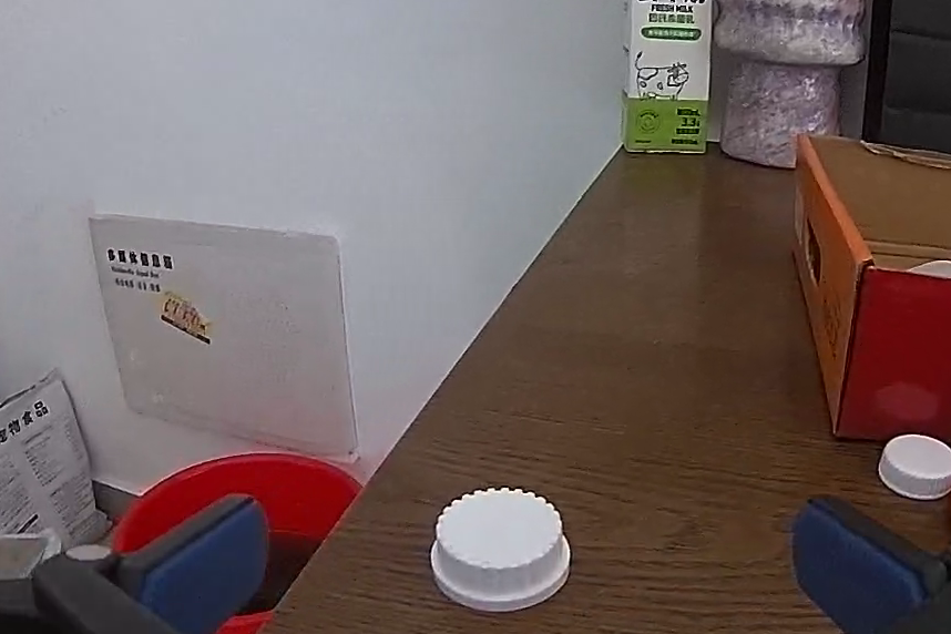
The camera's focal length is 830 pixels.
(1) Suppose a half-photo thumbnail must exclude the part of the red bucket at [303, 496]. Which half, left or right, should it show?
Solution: Right.
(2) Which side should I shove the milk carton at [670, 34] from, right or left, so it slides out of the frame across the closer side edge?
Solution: Left.
